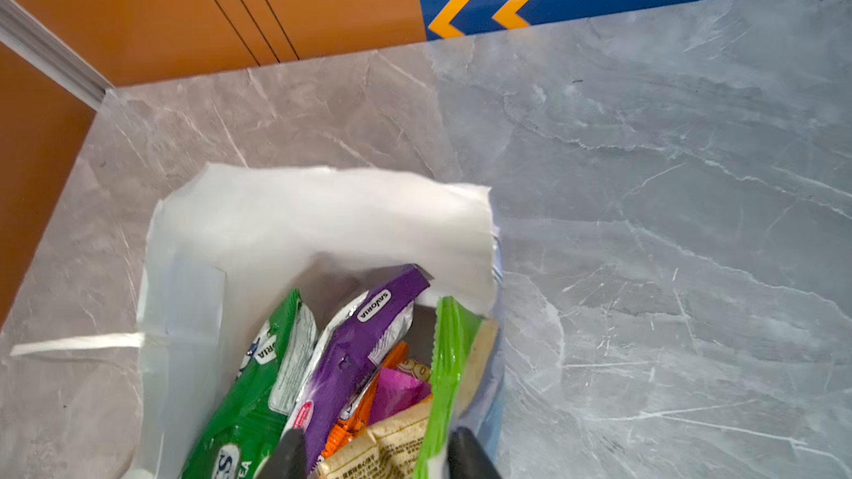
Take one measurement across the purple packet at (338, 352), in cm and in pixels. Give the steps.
Actual size ≈ 3.8 cm
Opposite edges: (319, 339), (372, 375)
Apparent size = √((372 − 319)² + (375 − 339)²) = 64 px
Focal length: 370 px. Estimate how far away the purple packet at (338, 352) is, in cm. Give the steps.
Distance = focal length × actual size / apparent size = 370 × 3.8 / 64 = 22.0 cm
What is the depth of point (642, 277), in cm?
32.9
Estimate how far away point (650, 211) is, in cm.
34.6
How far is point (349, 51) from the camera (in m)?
0.561
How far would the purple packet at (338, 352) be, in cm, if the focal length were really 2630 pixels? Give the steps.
Distance = focal length × actual size / apparent size = 2630 × 3.8 / 64 = 156.2 cm
